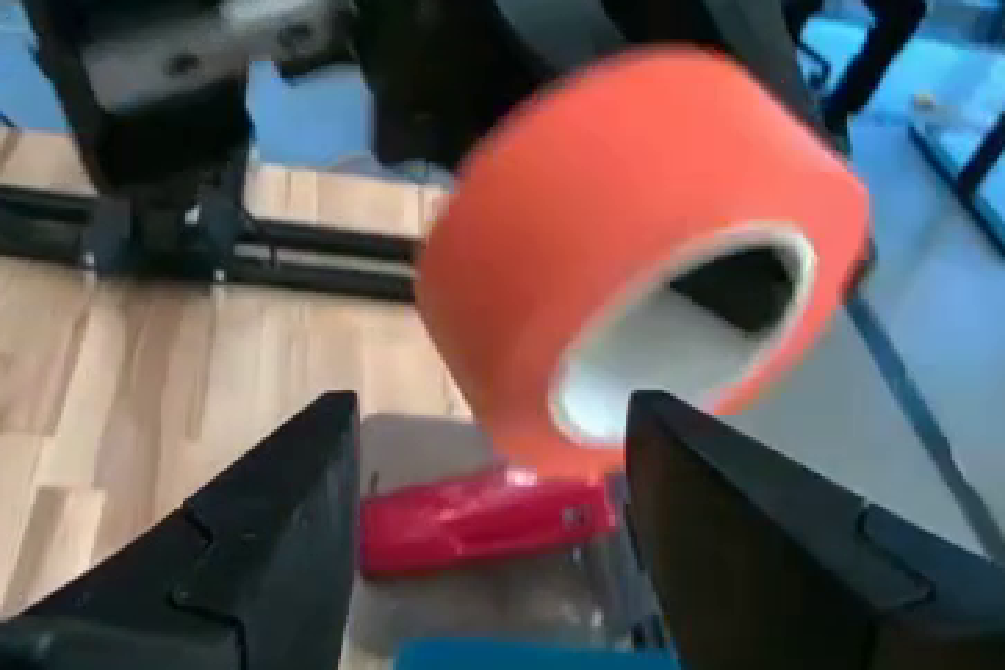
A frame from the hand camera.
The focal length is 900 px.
Query: open gripper how much for the orange roll? A rough figure will do. Tell me briefly.
Result: A gripper closing on the orange roll needs an opening of about 6 centimetres.
